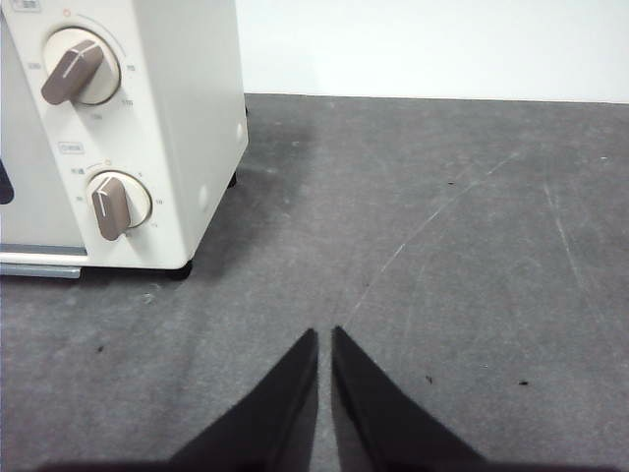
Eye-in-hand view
### Distance from camera to point (547, 32) minus distance to point (224, 296): what is it?
a. 17.6 in
b. 12.3 in
c. 25.3 in
d. 36.2 in
b.

### Need depth of point (171, 37) from the camera.
a. 4.6 in
b. 9.6 in
c. 20.1 in
d. 42.4 in
b.

### Tell me the distance from the viewpoint to point (93, 360).
a. 17.6 in
b. 30.4 in
c. 52.7 in
d. 10.1 in
d.

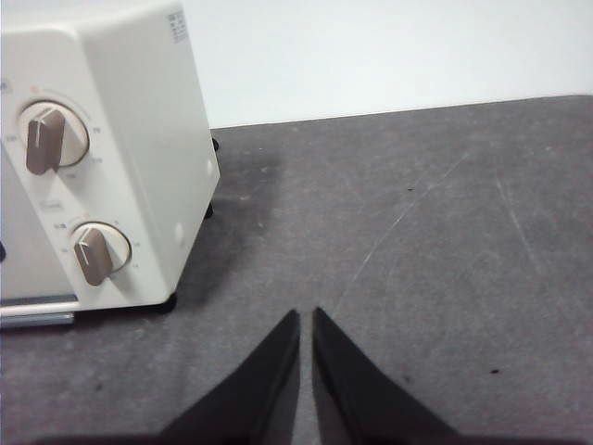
### Distance from camera to point (244, 55) minus distance to point (136, 16): what is it?
a. 14.7 in
b. 31.6 in
c. 3.2 in
d. 6.9 in
a.

### Need depth of point (418, 124) from the camera.
a. 41.5 in
b. 25.0 in
c. 15.1 in
b.

### Tell me the distance from the viewpoint to point (140, 231).
a. 10.2 in
b. 15.3 in
c. 6.9 in
d. 4.6 in
a.

